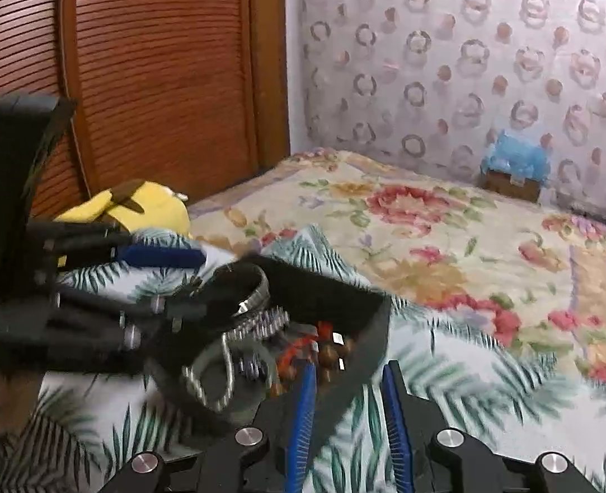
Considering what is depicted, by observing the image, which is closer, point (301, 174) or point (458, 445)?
point (458, 445)

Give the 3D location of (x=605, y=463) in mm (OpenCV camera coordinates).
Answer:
(199, 141, 127)

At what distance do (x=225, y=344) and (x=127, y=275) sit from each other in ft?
0.667

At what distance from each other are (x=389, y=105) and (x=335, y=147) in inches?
19.25

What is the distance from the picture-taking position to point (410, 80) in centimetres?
177.5

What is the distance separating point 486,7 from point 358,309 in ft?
6.389

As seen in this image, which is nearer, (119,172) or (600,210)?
(119,172)

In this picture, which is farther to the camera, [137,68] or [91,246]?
[137,68]

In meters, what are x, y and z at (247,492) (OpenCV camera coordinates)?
(-0.014, 0.052, 0.060)

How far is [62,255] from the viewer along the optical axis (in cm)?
16.2

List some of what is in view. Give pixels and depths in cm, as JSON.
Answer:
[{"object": "wooden wardrobe", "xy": [127, 49], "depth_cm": 79.8}]

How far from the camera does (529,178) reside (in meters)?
1.474

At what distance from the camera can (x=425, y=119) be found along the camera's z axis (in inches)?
72.25

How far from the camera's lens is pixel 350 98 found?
203.8cm

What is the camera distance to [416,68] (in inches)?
67.62

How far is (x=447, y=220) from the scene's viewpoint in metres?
1.004

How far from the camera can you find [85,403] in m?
0.225

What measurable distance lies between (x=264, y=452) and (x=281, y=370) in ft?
0.520
